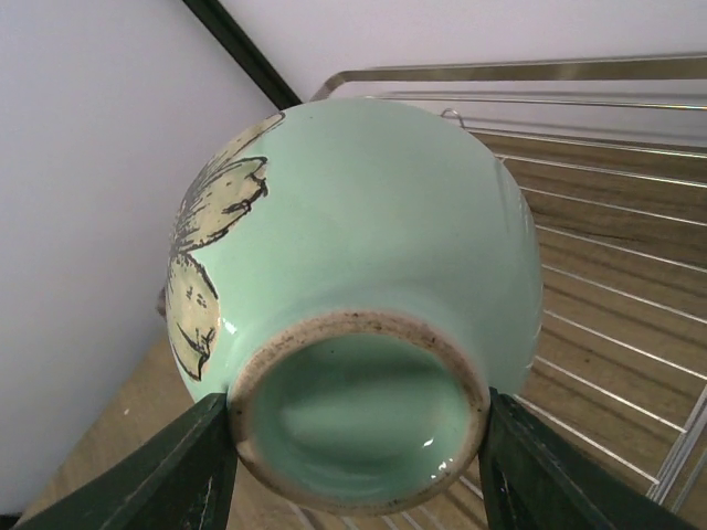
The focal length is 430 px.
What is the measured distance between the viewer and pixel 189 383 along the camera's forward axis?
0.336 ft

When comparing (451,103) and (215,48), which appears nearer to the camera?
(451,103)

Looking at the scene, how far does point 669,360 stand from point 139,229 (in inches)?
23.95

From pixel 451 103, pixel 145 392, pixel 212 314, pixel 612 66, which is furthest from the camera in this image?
pixel 145 392

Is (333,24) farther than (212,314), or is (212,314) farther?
(333,24)

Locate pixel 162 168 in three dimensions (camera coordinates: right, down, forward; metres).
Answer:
(-0.262, -0.134, 0.597)

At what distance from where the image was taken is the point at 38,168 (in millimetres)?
510

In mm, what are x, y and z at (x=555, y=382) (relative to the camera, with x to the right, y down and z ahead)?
(136, 78, 285)

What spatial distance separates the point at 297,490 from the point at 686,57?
12.78 inches

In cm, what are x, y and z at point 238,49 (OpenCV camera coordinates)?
(-15.7, -29.9, 59.2)

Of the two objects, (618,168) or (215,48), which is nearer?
(618,168)

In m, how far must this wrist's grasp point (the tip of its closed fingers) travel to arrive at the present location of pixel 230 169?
0.066

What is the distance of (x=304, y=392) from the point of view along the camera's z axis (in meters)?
0.088

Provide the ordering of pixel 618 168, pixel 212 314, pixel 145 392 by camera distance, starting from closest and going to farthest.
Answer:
pixel 212 314 < pixel 618 168 < pixel 145 392

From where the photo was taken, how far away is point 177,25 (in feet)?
1.817

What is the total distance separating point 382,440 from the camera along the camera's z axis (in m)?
0.091

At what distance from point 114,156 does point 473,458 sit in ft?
1.980

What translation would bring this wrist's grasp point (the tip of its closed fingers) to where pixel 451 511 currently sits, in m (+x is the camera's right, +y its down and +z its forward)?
(0.064, 0.127, 0.184)

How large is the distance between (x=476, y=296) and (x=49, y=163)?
0.592 meters

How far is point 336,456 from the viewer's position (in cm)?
9.2

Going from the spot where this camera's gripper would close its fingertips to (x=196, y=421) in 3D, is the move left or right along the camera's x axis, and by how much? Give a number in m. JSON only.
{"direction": "left", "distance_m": 0.029}

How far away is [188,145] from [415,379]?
60.8cm

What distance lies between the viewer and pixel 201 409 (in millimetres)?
79

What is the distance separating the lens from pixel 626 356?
0.884 feet

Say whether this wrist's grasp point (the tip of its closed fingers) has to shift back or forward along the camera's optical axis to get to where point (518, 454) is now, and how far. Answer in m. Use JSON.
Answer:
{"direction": "back", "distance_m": 0.025}

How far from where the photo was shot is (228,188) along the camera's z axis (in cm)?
9.9

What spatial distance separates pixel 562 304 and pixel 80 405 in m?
0.658
